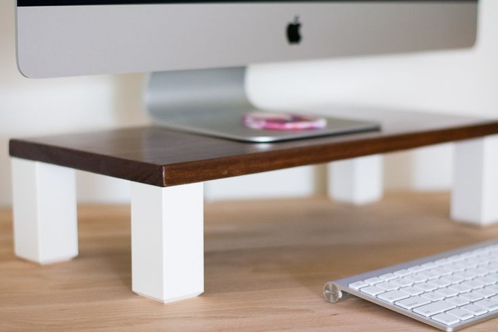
What's the as-the-crow-flies distance from the keyboard key at pixel x=433, y=308 to the white riser leg at pixel x=167, y=242?
~177 mm

What's the as-the-crow-flies distance from pixel x=300, y=249 to pixel x=488, y=230?
~180 mm

What's the as-the-crow-flies distance from pixel x=79, y=84 to pixel x=204, y=134?
~218 mm

Is it the case that pixel x=79, y=84 is closer to the camera than the white riser leg at pixel x=167, y=242? (Y/N)
N

Judge whether the keyboard key at pixel x=433, y=308 lies more than 1400 mm away from the camera. (Y/N)
N

Tell me if pixel x=204, y=134 is beyond 700 mm from the camera. (Y/N)
Y

Pixel x=300, y=249 is how far from the camera?
~952 mm

Tell me how far into the scene pixel x=488, y=230 sits, measured from the camera.
~1032 mm

